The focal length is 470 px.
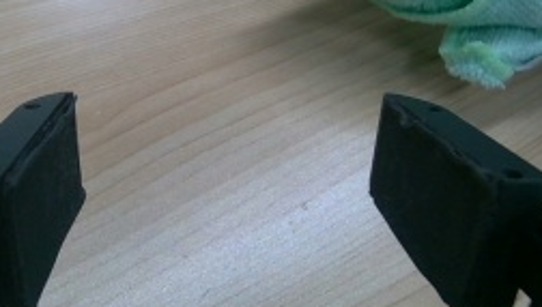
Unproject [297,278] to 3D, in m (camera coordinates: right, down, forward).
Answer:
(0.008, 0.043, 0.165)

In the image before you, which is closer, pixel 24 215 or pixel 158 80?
pixel 24 215

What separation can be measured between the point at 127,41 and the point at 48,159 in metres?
0.151

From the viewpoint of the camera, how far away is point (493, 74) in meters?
0.212

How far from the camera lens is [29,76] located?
0.636 ft

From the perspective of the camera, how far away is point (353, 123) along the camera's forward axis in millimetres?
209

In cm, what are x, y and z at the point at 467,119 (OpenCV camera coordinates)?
(8.5, -1.6, 22.1)

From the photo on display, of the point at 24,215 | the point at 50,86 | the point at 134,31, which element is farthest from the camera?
the point at 134,31

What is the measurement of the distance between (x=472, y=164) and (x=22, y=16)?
0.216 metres

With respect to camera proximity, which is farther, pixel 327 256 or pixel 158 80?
pixel 158 80

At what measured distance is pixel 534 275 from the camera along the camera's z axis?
0.257ft

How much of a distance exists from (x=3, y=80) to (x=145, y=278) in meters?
0.112

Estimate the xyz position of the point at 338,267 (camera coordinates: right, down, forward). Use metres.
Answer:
(0.023, 0.040, 0.170)

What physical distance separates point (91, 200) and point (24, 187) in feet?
0.339

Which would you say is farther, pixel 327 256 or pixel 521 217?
pixel 327 256

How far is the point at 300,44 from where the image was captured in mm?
232

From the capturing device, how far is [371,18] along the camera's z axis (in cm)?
25.1

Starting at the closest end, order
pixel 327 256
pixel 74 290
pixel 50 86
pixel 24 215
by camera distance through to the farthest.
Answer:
pixel 24 215 → pixel 74 290 → pixel 327 256 → pixel 50 86

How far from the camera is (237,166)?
7.34 inches

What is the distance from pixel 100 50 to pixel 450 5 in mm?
158

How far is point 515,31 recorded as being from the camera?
218 mm

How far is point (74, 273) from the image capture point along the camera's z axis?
151mm

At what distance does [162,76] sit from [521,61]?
0.159 metres
